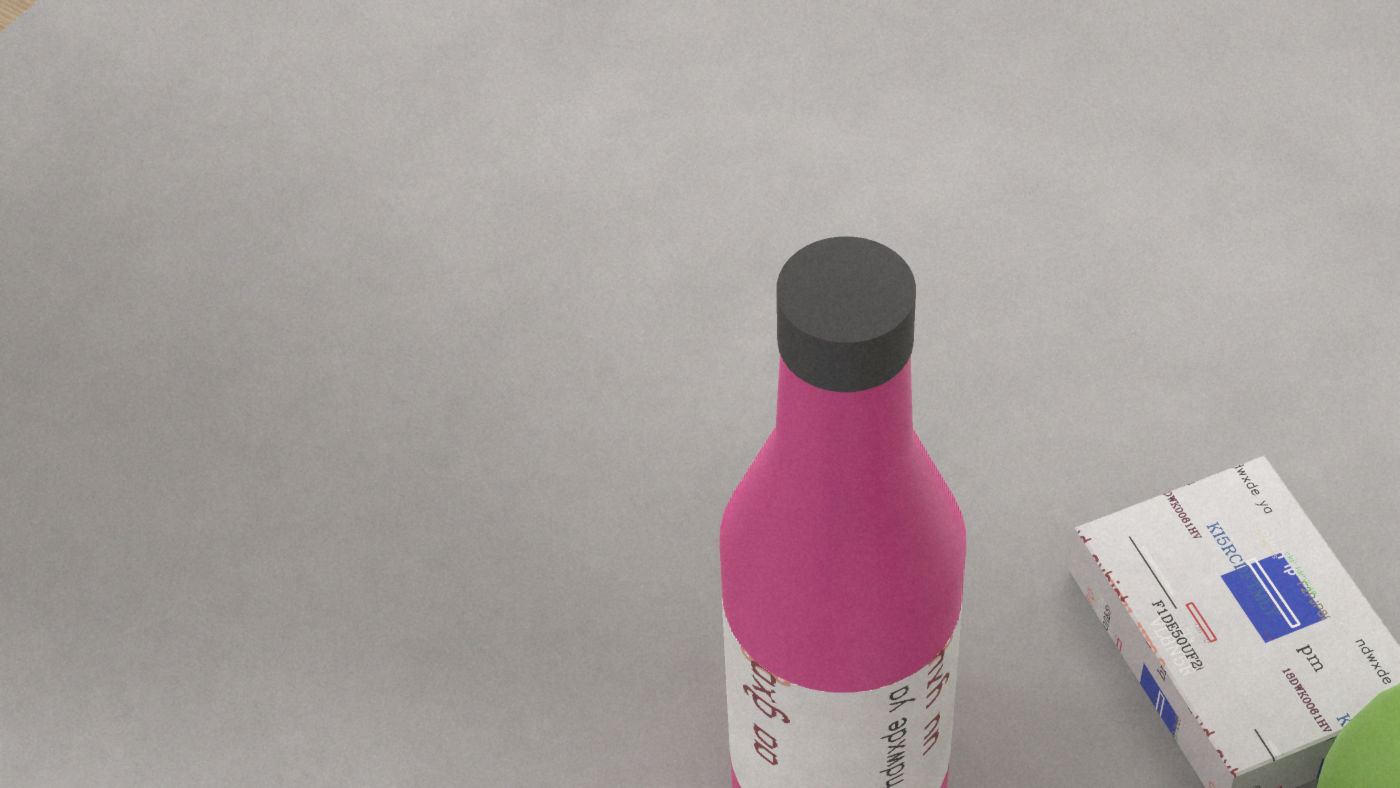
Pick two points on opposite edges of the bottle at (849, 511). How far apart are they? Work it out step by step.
Physical span: about 5.7 cm
Opposite edges: (724, 511), (960, 511)
Apparent span = 960 - 724 = 236 px
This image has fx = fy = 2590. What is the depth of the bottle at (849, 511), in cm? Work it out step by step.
Depth = focal length * physical span / apparent span = 2590 * 5.7 / 236 = 62.6 cm
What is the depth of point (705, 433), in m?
0.824
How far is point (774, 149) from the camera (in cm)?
89.9
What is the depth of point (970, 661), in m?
0.768
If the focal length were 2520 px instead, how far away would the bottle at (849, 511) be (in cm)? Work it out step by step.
Depth = focal length * physical span / apparent span = 2520 * 5.7 / 236 = 60.9 cm
